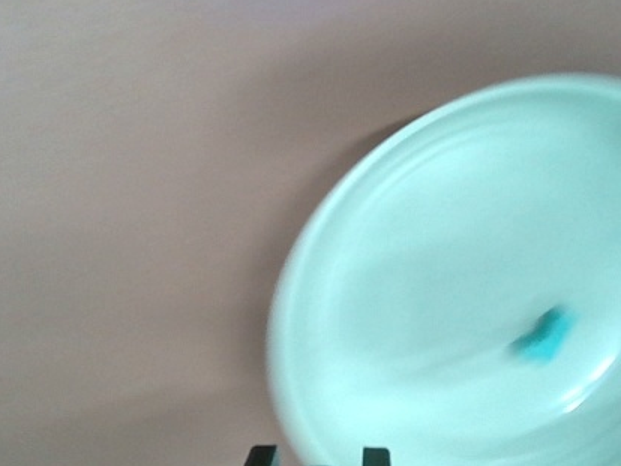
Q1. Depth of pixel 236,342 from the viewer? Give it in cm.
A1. Around 24.4cm.

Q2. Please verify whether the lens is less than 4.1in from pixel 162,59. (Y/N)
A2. N.

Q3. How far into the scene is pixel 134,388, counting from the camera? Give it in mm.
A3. Around 248mm.

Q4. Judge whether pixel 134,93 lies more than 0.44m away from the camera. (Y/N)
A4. N.

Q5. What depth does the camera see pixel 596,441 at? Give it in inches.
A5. Around 10.1in.

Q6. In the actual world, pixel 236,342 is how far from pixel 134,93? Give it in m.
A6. Around 0.104m.

